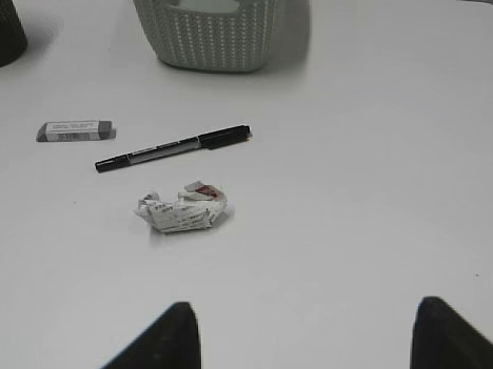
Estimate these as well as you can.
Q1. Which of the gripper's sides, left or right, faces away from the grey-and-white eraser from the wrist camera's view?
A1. Right

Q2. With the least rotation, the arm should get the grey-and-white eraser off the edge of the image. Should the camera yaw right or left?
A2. Right

